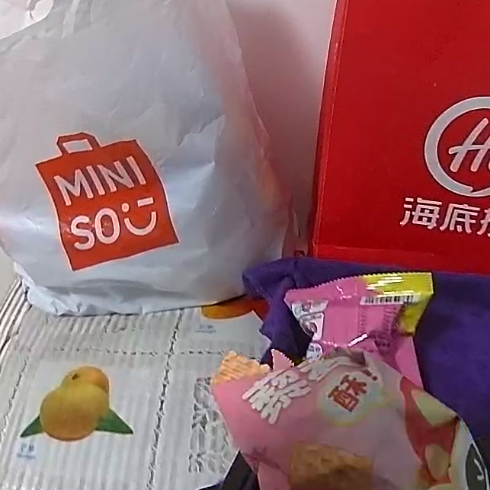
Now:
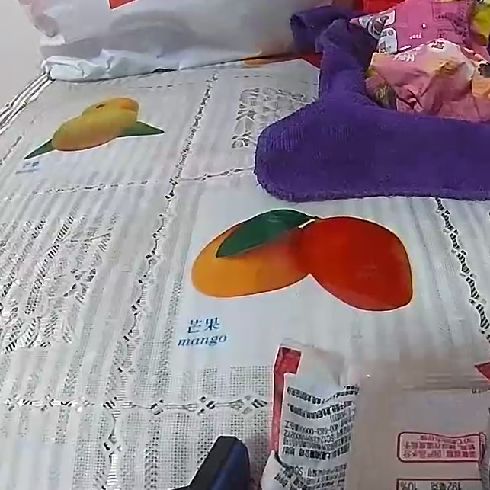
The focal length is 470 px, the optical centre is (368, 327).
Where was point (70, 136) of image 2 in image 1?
[55, 418]
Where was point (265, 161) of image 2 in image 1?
out of view
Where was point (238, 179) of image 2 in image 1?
out of view
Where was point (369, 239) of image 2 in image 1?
out of view
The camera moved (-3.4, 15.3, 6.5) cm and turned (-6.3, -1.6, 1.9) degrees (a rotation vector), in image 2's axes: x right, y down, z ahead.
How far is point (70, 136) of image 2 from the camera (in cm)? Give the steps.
Same point in image 1: (55, 418)
Lens distortion: too large to triangulate
Estimated depth ~ 22.1 cm
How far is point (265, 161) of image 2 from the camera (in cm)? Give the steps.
Same point in image 1: out of view, so can't triangulate
Estimated depth ~ 18.4 cm
